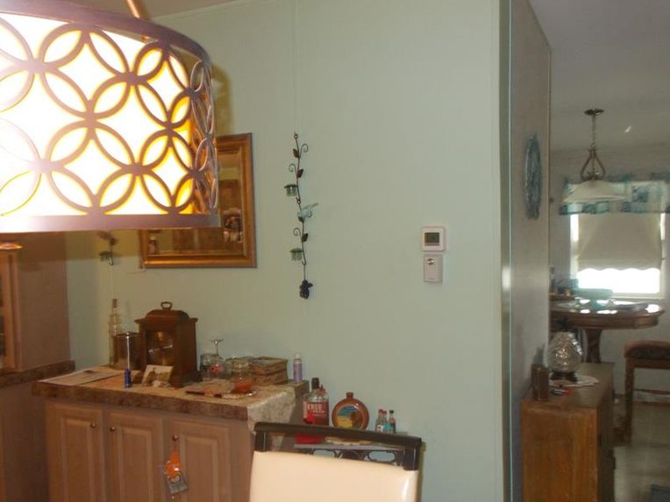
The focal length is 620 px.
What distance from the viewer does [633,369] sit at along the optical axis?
4550 millimetres

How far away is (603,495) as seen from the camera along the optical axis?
9.36 feet

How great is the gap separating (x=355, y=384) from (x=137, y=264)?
1.39 m

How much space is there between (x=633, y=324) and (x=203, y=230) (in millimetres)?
3216

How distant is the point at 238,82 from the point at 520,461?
7.25ft

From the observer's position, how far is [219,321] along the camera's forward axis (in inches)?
123

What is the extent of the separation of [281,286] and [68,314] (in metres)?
1.40

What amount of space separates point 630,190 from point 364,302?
4467mm

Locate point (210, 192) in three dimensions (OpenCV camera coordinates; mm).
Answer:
(-156, -74, 789)

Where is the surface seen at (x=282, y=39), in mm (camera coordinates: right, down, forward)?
(-239, -971, 2901)

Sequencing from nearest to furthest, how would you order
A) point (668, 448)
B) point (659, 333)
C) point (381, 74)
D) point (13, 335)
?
point (381, 74) < point (13, 335) < point (668, 448) < point (659, 333)

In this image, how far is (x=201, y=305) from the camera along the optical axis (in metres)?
3.18

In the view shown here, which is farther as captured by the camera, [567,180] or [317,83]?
[567,180]

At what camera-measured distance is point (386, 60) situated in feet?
8.75

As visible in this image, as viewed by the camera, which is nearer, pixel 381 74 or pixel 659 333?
pixel 381 74

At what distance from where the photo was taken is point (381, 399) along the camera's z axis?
107 inches

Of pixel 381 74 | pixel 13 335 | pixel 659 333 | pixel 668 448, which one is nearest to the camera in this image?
pixel 381 74

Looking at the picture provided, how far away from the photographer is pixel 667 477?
3.75 metres

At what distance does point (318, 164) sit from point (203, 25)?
96cm

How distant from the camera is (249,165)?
117 inches

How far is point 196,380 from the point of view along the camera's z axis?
2.89 m

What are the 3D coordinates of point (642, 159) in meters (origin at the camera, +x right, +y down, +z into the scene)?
(3.05, -0.91, 6.12)

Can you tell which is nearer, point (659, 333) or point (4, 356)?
point (4, 356)
